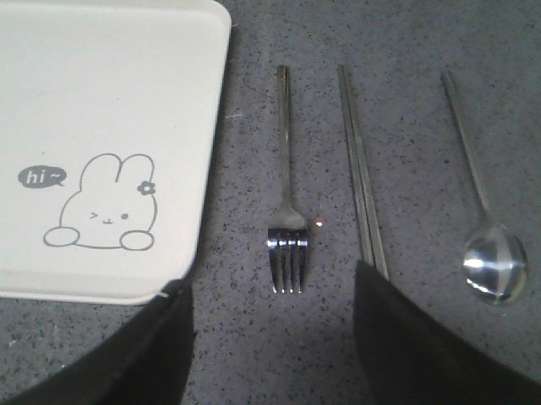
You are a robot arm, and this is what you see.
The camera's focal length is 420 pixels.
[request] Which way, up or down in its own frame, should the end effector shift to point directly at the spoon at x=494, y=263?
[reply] down
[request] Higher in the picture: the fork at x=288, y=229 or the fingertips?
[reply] the fork at x=288, y=229
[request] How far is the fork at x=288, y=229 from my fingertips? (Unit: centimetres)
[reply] 13.9 centimeters
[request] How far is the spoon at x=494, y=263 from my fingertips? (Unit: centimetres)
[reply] 18.8 centimeters
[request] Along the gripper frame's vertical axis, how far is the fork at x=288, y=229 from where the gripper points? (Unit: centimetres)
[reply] 4.0 centimeters down
